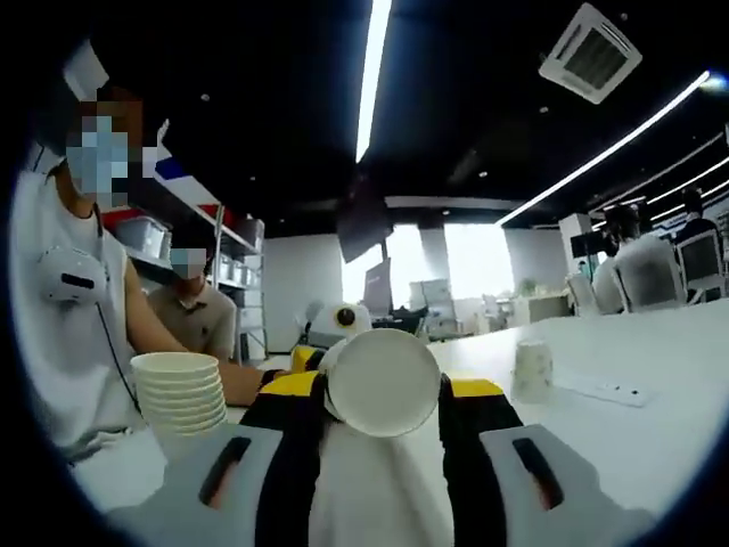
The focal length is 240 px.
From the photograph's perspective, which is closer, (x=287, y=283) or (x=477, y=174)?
(x=477, y=174)

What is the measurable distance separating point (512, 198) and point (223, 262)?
16.672 feet

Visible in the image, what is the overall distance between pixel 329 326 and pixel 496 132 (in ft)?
10.580

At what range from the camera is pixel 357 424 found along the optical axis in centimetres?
8.3

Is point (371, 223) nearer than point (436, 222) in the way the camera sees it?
Yes

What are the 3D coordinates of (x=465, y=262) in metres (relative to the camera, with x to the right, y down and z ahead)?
(1.995, -0.045, 5.250)

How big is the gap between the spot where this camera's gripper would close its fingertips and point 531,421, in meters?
0.218

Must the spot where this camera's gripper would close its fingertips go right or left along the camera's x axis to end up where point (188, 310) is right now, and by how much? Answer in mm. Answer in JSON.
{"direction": "left", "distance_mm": 699}

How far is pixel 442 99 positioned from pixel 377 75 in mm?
948

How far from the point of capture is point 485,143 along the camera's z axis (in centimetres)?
271.5

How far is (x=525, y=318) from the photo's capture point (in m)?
3.265

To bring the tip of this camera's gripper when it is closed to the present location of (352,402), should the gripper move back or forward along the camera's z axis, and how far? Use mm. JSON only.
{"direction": "back", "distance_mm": 40}

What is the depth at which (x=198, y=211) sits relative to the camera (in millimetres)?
1699

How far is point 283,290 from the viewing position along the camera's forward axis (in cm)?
486.4

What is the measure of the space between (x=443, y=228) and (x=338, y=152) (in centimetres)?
335.8

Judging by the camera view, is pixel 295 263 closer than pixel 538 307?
No

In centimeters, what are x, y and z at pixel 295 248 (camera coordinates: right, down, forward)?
(-180.2, -34.5, 511.7)

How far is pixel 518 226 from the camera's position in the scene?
18.031 feet

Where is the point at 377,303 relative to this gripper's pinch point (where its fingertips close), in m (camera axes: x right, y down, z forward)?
(-0.010, 0.114, 0.914)

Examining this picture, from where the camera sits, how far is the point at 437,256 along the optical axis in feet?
17.274

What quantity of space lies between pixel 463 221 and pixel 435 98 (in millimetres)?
3753

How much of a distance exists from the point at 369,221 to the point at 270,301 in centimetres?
452.7

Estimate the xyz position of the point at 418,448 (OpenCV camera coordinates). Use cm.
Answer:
(4.4, 19.5, 19.9)

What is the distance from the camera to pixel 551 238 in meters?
5.434

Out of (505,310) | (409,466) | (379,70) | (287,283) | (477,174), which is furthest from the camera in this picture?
(287,283)

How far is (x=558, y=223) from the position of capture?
17.933 feet

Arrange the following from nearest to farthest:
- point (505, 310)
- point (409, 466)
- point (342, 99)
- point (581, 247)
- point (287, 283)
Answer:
point (409, 466) < point (342, 99) < point (581, 247) < point (505, 310) < point (287, 283)
